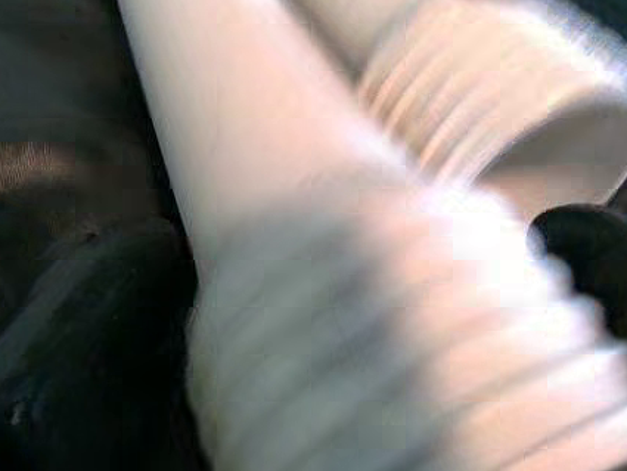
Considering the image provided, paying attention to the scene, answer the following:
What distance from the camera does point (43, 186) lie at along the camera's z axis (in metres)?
0.112

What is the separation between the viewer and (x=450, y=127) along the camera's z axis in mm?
80

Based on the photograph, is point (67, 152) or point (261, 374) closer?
point (261, 374)

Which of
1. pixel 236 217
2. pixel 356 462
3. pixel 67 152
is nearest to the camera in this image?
pixel 356 462

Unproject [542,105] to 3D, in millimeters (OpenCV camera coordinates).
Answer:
(30, -17, 78)

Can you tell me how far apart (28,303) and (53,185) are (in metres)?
0.049

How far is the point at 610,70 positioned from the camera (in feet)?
0.273

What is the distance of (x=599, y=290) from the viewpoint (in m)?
0.072

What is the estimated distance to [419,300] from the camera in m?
0.059

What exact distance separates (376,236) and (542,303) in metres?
0.018

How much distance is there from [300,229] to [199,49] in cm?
4.9

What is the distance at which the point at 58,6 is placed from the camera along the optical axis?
15.4 centimetres

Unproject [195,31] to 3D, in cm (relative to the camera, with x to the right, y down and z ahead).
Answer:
(-2.1, -3.6, 10.3)

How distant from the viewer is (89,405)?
0.065 meters

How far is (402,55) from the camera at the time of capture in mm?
91

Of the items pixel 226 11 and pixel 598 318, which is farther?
pixel 226 11

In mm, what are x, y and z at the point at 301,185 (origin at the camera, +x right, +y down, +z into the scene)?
(-1, -6, 71)

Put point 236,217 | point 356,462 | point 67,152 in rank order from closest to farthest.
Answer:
point 356,462
point 236,217
point 67,152

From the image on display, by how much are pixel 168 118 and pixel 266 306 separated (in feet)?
0.160

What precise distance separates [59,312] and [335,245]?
0.032 meters

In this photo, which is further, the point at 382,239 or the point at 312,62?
the point at 312,62

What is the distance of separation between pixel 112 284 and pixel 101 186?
0.047 meters

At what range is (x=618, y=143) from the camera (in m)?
0.092
